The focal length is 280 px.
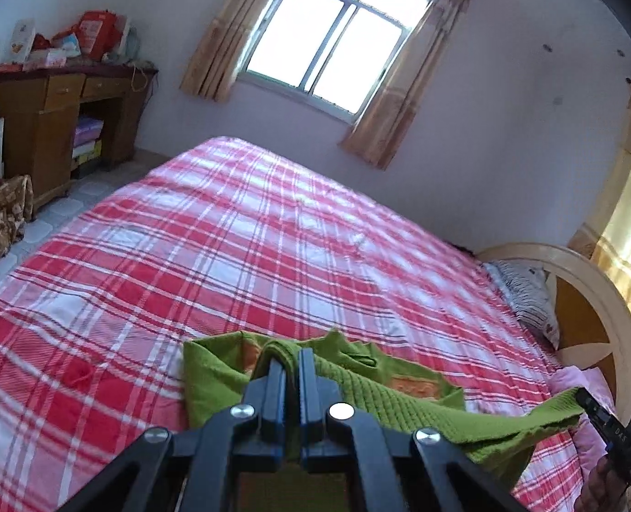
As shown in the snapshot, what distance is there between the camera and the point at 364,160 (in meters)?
1.982

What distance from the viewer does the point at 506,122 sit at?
1.782 metres

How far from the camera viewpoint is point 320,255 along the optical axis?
0.582m

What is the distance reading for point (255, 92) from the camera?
1695 mm

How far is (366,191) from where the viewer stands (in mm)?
2102

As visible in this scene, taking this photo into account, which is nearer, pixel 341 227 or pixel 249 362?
pixel 249 362

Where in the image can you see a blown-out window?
(328, 51)

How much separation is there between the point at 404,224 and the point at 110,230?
1.187 m

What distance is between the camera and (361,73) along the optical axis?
174.9cm

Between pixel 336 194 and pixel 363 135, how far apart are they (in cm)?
101.3

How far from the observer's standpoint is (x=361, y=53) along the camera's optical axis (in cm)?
166.5

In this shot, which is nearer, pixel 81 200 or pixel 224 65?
pixel 81 200

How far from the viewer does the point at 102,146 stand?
1382 millimetres

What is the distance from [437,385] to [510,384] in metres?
0.363

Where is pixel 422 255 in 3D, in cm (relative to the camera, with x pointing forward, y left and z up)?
(99.9, -40.3, 0.7)

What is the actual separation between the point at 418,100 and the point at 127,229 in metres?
2.003

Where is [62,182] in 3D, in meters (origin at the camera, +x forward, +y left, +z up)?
(0.997, 1.320, 0.448)

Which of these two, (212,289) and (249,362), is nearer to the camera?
(249,362)
